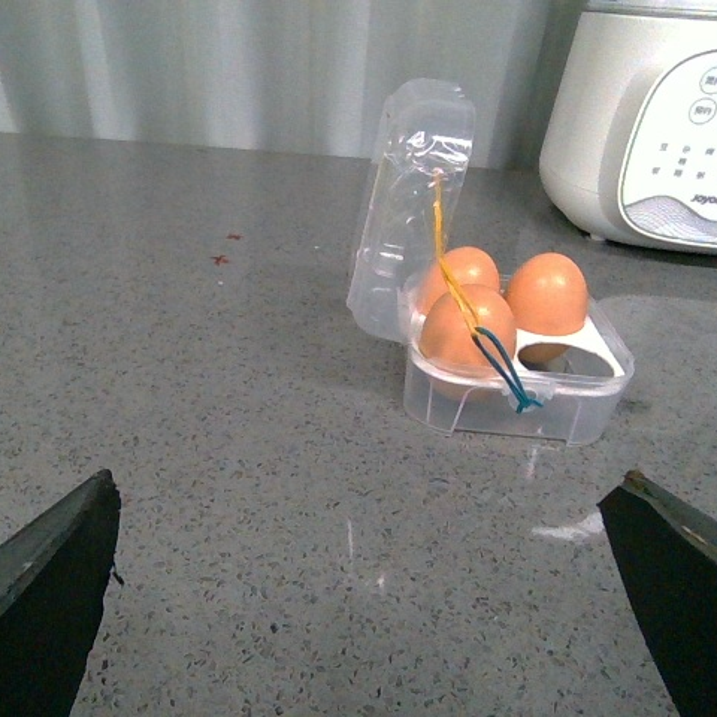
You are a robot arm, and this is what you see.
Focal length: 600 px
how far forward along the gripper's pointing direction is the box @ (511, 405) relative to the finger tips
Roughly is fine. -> 13 cm in the pointing direction.
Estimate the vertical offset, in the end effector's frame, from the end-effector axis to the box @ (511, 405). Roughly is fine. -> It's 7 cm down.
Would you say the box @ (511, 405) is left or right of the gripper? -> My answer: right.
